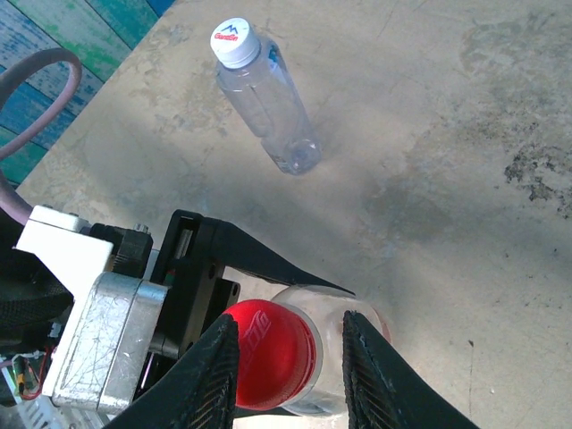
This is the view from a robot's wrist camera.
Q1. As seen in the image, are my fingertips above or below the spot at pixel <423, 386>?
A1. Above.

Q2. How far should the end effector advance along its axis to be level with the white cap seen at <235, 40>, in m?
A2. About 0.201 m.

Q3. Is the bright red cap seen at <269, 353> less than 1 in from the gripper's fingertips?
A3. Yes.

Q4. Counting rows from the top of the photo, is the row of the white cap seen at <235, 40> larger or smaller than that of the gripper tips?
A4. Smaller.

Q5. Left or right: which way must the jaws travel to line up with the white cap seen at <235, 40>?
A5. Left.

